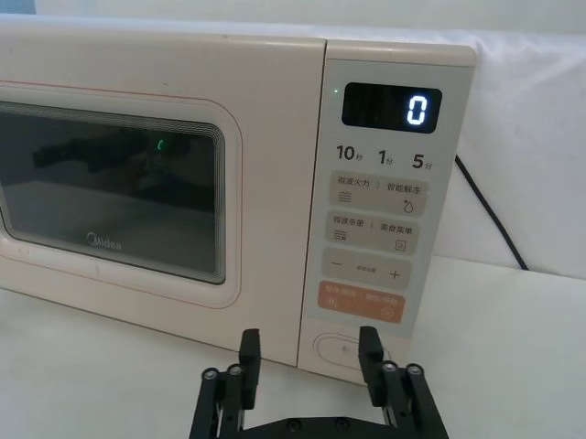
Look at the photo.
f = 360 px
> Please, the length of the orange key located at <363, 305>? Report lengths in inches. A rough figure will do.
About 2 in.
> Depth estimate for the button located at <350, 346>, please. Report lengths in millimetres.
About 267 mm.
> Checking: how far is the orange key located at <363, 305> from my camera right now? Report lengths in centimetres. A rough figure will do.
About 25 cm.
